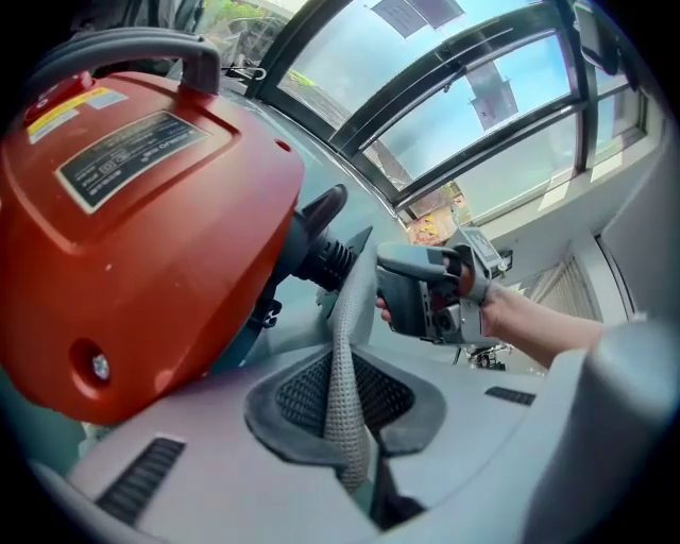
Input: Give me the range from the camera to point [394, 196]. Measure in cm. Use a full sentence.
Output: The distance from the camera to point [394, 196] is 142.3 cm.
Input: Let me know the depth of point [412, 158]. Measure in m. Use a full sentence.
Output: Point [412, 158] sits 1.100 m from the camera.
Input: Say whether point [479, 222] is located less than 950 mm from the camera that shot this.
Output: No.
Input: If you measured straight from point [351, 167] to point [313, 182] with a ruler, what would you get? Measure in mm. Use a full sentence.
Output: As the crow flies, point [351, 167] to point [313, 182] is 610 mm.
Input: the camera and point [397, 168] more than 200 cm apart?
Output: No.
